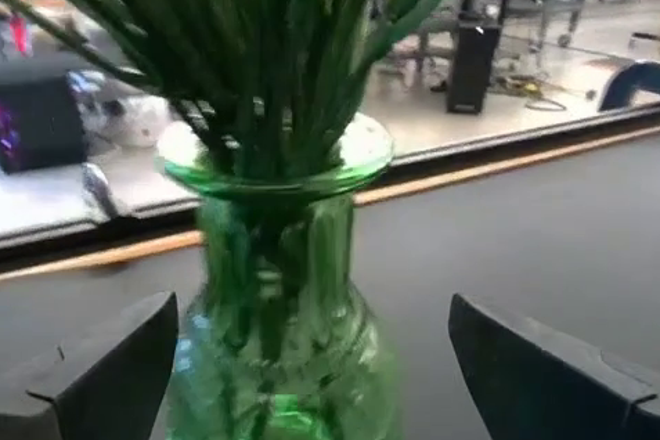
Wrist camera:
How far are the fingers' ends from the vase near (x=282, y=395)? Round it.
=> approx 3 cm
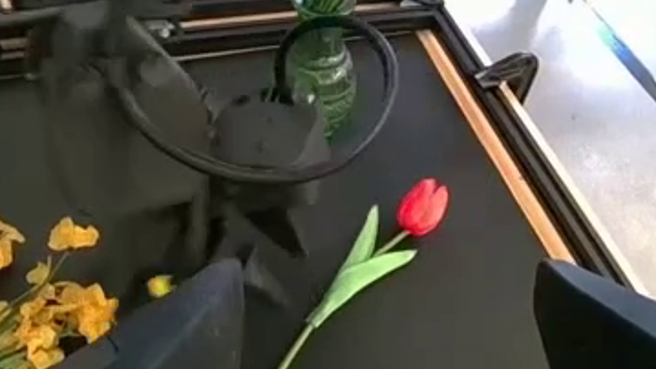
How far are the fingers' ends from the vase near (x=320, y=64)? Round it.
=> approx 39 cm
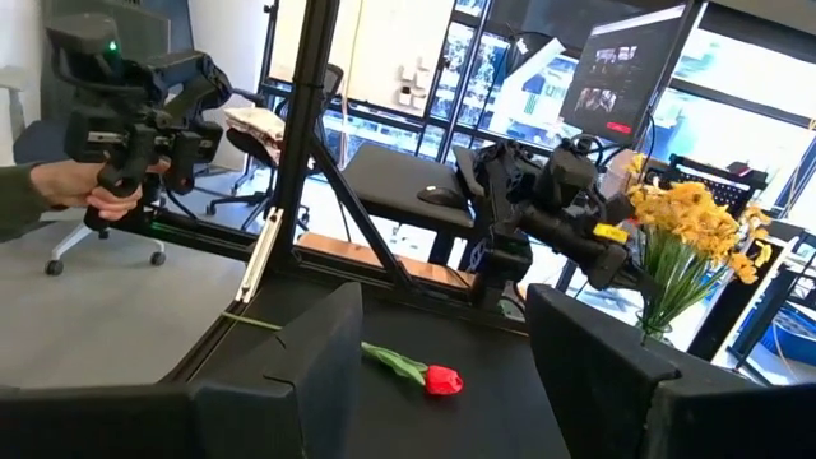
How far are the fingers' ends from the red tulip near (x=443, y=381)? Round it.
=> approx 42 cm
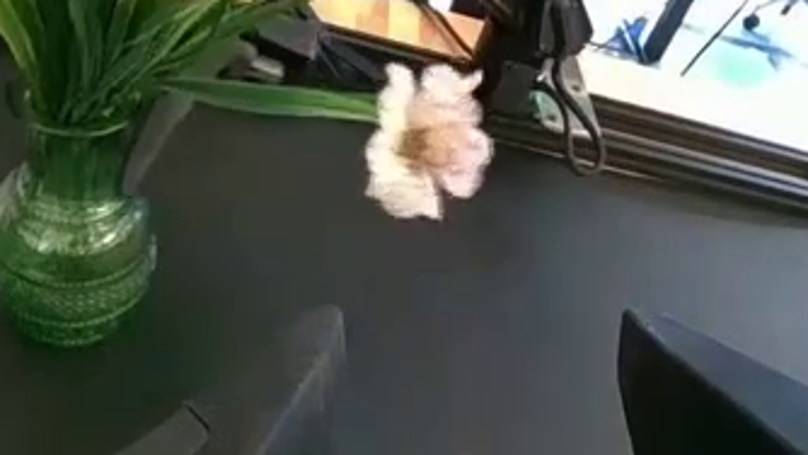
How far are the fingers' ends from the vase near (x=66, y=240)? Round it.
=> approx 26 cm
